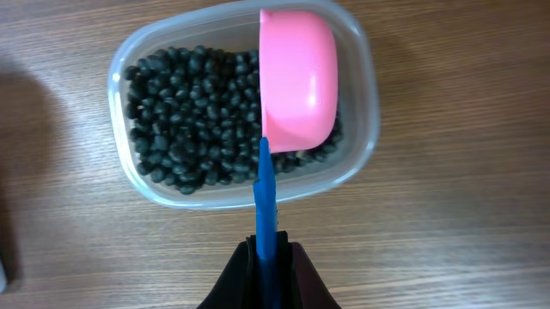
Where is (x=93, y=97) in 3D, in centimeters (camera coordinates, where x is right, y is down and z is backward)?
(-15.9, -5.1, -24.6)

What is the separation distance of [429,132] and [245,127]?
155mm

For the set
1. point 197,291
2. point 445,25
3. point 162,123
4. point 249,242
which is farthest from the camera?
point 197,291

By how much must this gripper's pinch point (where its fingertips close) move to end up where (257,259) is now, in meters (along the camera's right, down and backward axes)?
(-0.004, -0.005, 0.016)

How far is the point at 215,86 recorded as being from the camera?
0.598 feet

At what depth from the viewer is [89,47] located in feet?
0.80

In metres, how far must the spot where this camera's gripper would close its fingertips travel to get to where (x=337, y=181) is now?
0.09

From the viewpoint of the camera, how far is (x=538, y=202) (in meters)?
0.23

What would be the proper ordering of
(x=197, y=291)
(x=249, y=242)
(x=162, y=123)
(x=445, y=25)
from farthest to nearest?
(x=197, y=291) → (x=445, y=25) → (x=162, y=123) → (x=249, y=242)

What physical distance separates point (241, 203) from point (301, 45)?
98 millimetres

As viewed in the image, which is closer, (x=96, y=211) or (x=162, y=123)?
(x=162, y=123)

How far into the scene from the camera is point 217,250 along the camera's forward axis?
24.7 centimetres

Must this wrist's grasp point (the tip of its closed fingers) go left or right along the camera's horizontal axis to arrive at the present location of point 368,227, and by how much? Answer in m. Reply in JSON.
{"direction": "right", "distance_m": 0.083}

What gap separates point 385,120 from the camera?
0.23 m

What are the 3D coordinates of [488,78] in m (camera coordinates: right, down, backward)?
(0.178, -0.062, -0.226)

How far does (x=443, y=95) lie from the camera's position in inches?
9.01

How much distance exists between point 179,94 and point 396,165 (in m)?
0.18

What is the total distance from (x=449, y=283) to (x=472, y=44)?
0.20m

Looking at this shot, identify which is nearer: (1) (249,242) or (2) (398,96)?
(1) (249,242)

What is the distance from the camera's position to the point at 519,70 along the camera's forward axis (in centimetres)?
22.4

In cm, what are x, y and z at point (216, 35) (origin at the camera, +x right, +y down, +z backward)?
(-3.5, -7.5, -17.6)

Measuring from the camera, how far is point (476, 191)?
231 mm

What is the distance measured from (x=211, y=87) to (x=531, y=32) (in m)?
0.26

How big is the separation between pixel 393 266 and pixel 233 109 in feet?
0.62

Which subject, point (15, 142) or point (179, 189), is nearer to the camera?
point (179, 189)

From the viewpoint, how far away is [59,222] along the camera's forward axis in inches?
10.01

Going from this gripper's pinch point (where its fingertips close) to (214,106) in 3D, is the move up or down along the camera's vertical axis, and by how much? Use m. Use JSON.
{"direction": "up", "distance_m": 0.066}
